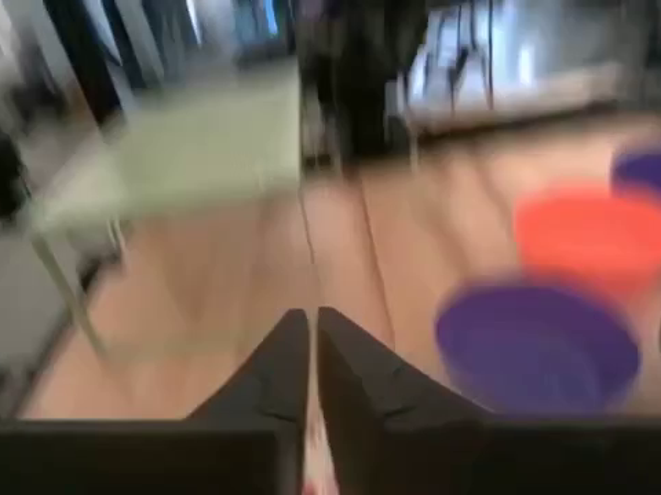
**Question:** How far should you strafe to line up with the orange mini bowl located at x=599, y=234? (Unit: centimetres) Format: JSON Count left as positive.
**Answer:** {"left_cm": -28.1}

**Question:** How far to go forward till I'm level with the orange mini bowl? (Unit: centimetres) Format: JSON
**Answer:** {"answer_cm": 27.8}

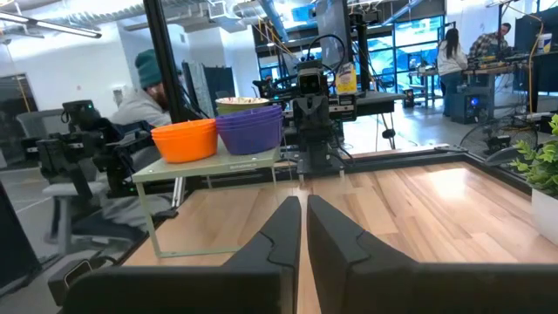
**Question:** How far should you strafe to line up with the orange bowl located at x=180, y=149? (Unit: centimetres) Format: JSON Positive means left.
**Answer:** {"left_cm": 17.6}

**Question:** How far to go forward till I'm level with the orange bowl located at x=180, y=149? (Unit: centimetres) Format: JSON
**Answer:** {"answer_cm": 36.5}

